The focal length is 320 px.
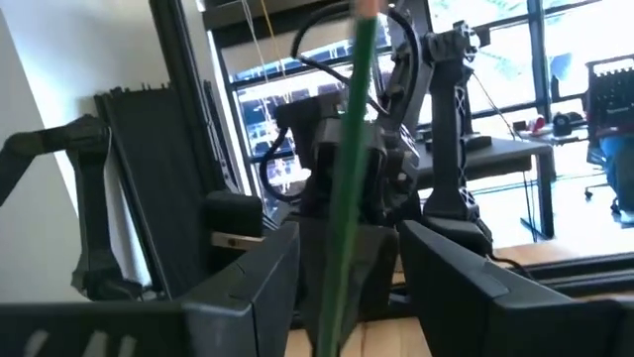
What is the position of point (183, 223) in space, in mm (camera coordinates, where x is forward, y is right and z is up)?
(2876, -1243, -387)

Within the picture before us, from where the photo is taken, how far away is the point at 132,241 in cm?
290.4

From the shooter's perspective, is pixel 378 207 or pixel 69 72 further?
pixel 69 72

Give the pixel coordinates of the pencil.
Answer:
(349, 170)

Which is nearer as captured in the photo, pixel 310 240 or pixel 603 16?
pixel 310 240

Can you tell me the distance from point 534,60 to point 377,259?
4102mm

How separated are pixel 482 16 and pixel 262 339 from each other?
4.21 meters

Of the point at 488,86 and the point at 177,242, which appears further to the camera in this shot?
the point at 488,86

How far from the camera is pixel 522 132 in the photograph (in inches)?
93.04

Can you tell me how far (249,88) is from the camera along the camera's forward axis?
11.753 feet

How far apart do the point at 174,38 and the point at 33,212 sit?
249.6 cm

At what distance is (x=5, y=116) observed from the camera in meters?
2.18

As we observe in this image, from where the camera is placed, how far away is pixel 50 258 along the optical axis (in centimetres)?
222.2

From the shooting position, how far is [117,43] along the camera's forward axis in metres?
2.88

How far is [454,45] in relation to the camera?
443 mm

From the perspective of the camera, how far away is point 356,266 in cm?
18.3

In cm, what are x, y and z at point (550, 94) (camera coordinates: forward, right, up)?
(338.4, 242.8, 91.3)

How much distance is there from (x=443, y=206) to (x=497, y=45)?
3.72 metres
